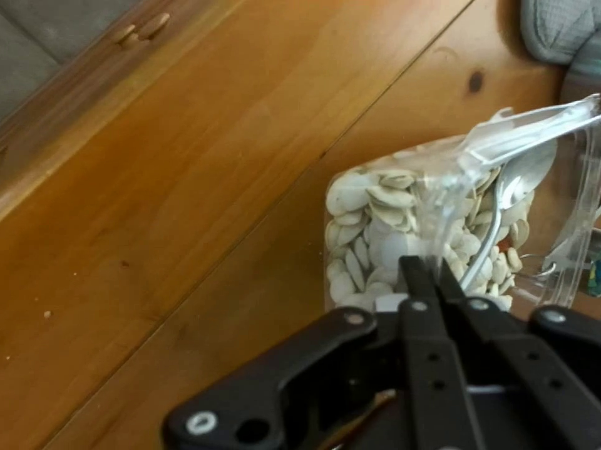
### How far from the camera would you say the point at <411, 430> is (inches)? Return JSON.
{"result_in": 3.0}

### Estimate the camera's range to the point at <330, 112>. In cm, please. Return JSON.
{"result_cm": 24.0}

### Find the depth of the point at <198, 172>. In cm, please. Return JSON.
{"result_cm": 21.8}

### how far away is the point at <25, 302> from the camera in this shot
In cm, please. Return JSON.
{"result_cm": 20.2}

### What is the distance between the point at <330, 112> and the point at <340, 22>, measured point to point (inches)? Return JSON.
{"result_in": 1.7}

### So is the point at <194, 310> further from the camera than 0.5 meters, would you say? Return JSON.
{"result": false}

